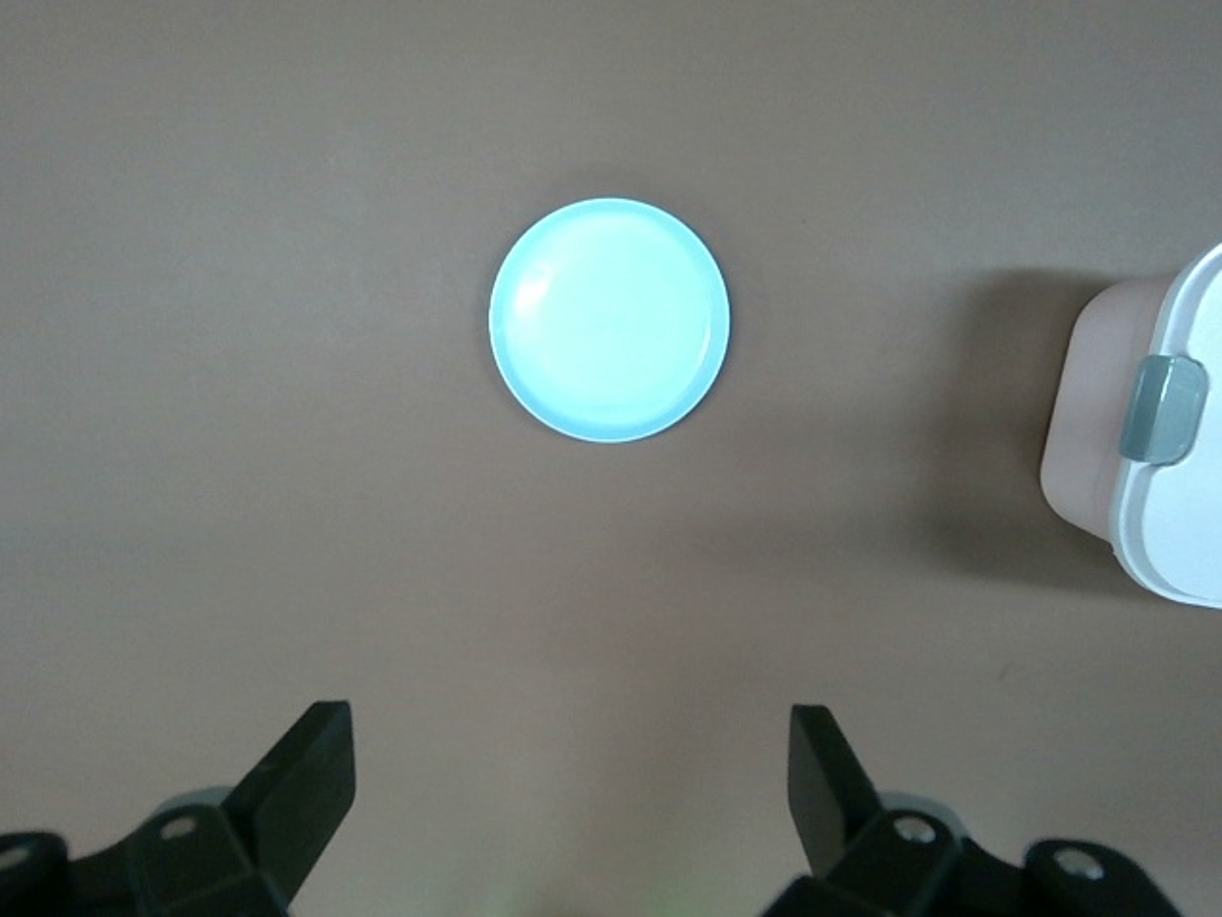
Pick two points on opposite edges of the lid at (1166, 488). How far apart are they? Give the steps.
Actual size ≈ 18.7 cm
Edge pixels: (1166, 298), (1166, 595)
Size in the image = 595 - 298 = 297 px
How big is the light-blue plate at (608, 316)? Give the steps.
Actual size ≈ 18.6 cm
Edge pixels: (609, 199), (609, 442)
Size in the image = 442 - 199 = 243 px
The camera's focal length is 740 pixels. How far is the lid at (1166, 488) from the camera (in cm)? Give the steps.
Distance = focal length * actual size / size in the image = 740 * 18.7 / 297 = 46.6 cm
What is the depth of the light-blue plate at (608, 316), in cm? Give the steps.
Distance = focal length * actual size / size in the image = 740 * 18.6 / 243 = 56.6 cm
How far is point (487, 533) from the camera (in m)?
0.620
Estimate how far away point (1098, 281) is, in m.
0.585
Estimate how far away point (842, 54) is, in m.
0.557
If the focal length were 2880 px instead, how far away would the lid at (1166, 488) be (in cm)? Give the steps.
Distance = focal length * actual size / size in the image = 2880 * 18.7 / 297 = 181.3 cm
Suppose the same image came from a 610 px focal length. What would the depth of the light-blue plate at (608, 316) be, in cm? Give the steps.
Distance = focal length * actual size / size in the image = 610 * 18.6 / 243 = 46.7 cm
